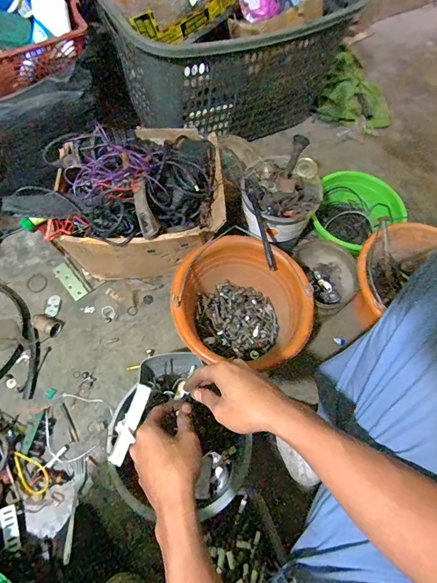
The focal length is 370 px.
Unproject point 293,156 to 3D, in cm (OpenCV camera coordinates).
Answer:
(15.3, -27.4, 75.4)

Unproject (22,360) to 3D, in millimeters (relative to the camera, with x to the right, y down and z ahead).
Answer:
(-392, 137, 738)

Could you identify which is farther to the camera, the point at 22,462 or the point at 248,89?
the point at 248,89

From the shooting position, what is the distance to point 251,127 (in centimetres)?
89.4

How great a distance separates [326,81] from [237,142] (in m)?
0.367

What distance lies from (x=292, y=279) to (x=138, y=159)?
1.130 feet

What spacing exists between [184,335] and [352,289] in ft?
1.294

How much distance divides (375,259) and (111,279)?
551mm

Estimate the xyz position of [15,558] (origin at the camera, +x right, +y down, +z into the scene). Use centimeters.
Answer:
(-32.9, 43.2, 60.0)

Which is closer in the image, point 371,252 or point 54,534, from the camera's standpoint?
point 54,534

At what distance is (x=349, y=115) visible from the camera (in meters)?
1.008

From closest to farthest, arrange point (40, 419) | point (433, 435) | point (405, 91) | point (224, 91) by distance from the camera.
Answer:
point (433, 435) → point (40, 419) → point (224, 91) → point (405, 91)

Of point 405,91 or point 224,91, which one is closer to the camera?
point 224,91

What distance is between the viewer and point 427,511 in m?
0.330

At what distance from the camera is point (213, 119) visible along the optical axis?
85.0cm

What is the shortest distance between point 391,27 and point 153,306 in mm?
1064

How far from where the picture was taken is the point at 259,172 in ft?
2.447

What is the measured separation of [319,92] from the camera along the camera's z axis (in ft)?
3.291

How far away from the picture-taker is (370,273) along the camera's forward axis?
2.362 ft

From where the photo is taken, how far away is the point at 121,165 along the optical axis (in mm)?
623

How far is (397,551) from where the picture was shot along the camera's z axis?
33.7 cm

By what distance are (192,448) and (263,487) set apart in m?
0.271

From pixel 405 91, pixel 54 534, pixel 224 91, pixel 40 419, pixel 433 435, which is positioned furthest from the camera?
pixel 405 91
